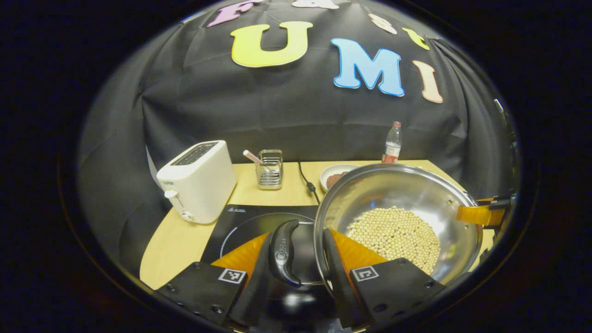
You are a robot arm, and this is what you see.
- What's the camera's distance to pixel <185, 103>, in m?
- roughly 0.447 m
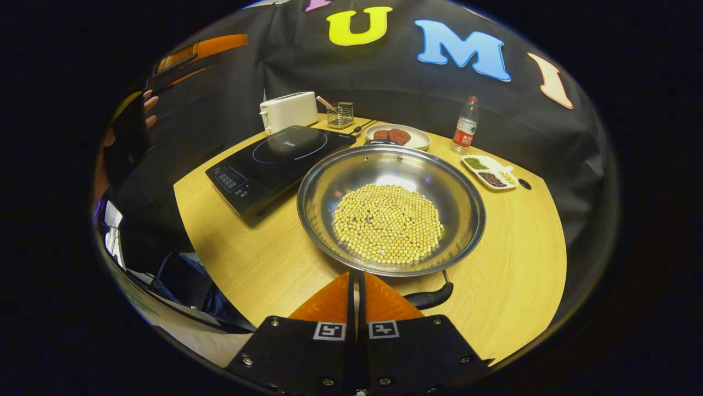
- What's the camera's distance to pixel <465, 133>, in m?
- roughly 0.420 m
